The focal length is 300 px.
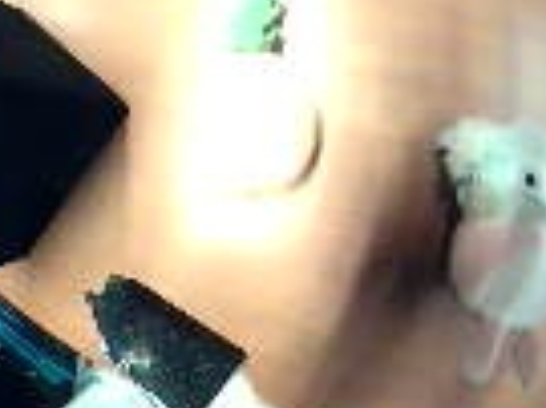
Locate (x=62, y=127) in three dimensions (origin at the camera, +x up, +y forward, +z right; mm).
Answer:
(64, 204, -169)

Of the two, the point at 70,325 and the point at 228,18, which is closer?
the point at 228,18

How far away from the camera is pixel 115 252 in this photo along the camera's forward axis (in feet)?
1.00

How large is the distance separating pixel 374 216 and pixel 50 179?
30.3 centimetres

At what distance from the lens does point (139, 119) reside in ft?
0.92

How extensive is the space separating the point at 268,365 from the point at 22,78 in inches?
13.26

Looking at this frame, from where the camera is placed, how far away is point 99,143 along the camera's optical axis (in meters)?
0.27

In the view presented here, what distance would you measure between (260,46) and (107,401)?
0.44 m

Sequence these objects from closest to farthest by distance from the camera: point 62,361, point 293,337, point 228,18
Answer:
point 228,18
point 293,337
point 62,361

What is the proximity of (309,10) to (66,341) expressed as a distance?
1.585 feet

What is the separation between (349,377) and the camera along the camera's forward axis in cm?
29.7

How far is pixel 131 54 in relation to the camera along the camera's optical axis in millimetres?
270

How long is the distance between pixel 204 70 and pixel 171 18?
0.07 metres

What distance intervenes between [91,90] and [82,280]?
0.764 feet

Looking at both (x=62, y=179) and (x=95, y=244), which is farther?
(x=95, y=244)

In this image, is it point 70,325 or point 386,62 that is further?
point 70,325

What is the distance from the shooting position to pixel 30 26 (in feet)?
0.78

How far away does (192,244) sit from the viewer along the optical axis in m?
0.29

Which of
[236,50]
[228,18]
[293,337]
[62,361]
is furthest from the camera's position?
[62,361]

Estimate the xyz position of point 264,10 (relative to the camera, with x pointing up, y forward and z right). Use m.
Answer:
(0.149, 0.219, 0.005)

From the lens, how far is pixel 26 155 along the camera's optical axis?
0.19m

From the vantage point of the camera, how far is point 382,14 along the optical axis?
24.7 cm

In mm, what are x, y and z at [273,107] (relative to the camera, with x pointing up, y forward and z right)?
(70, 227, 3)
